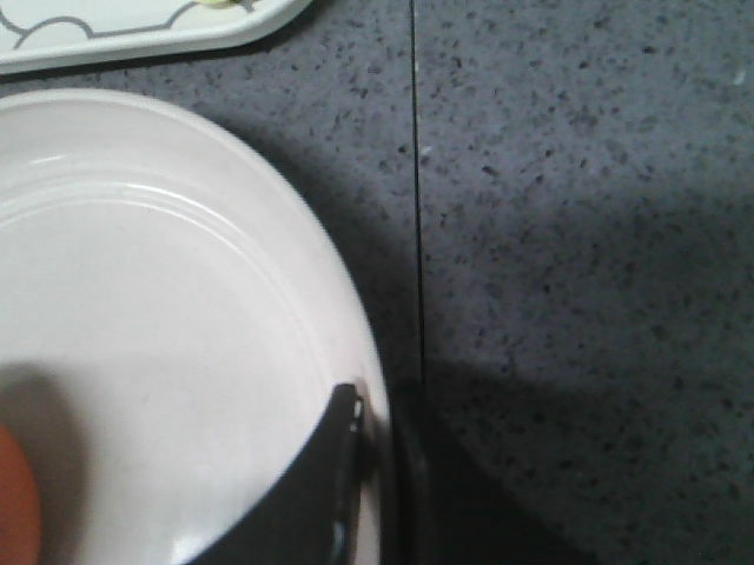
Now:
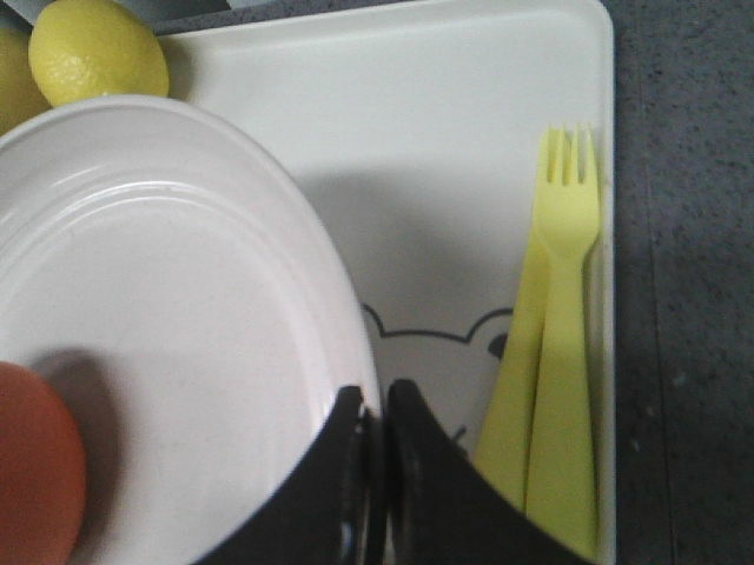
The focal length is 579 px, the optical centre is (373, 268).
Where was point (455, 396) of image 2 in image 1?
out of view
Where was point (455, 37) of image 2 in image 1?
out of view
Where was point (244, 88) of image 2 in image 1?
out of view
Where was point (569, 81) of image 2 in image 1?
out of view
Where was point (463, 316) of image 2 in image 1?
out of view
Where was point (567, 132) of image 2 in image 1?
out of view
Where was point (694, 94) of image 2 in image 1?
out of view
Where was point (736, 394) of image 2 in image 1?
out of view
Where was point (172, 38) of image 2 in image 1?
out of view
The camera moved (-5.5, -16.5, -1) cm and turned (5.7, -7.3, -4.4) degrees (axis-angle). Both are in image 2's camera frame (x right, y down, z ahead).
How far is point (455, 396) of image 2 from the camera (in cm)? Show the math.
Match in image 1: out of view, so can't triangulate
Depth by eye ≈ 22.3 cm
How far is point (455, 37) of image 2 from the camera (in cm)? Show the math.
Match in image 1: out of view, so can't triangulate
Depth by eye ≈ 28.9 cm
